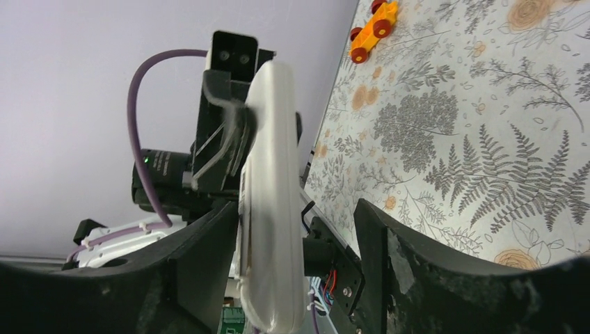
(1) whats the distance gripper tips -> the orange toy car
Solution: 44.1 centimetres
